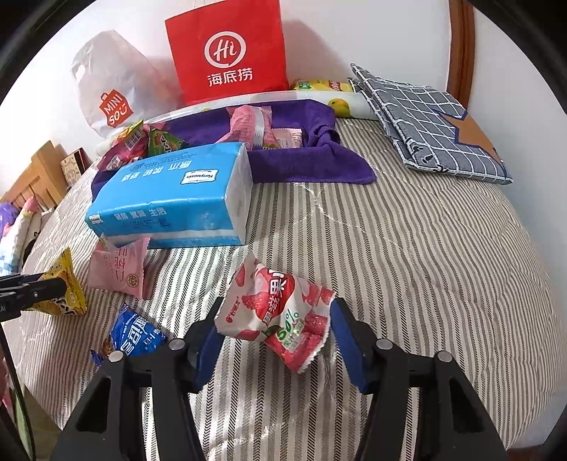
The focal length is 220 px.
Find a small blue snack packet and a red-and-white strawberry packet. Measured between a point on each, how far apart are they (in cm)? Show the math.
Small blue snack packet: at (134, 337), depth ≈ 11.8 cm
Red-and-white strawberry packet: at (280, 309), depth ≈ 10.6 cm
Gap across the image ≈ 10.6 cm
Depth gap = 11.8 - 10.6 = 1.2 cm
Distance = √(gap across the image² + depth gap²) = √(10.6² + 1.2²) = 10.7 cm
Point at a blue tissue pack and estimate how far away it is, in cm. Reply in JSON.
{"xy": [187, 197], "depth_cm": 13.7}
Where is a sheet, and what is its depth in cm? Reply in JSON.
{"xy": [434, 260], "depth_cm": 15.6}
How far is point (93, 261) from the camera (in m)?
0.14
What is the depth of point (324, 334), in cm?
10.4
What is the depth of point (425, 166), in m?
0.21
